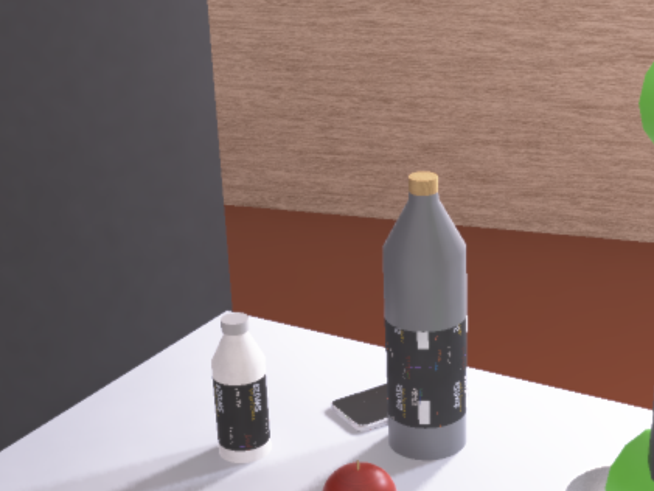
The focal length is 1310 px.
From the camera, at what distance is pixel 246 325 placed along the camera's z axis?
1.393m

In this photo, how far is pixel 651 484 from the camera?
1.030 meters

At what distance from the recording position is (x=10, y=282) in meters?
1.453

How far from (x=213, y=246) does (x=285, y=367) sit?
0.213 meters

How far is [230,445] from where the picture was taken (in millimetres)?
1427

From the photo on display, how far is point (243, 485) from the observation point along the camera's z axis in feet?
4.562

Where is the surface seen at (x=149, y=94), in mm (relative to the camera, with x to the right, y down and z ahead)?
(-211, -181, 1595)

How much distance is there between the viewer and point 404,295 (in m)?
1.351

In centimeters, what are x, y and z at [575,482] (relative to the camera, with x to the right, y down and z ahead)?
(24.5, 23.4, 127.6)

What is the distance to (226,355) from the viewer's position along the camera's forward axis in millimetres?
1395

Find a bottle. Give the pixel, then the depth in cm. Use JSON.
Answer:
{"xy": [426, 327], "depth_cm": 135.7}

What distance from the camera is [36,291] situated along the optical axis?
4.886ft
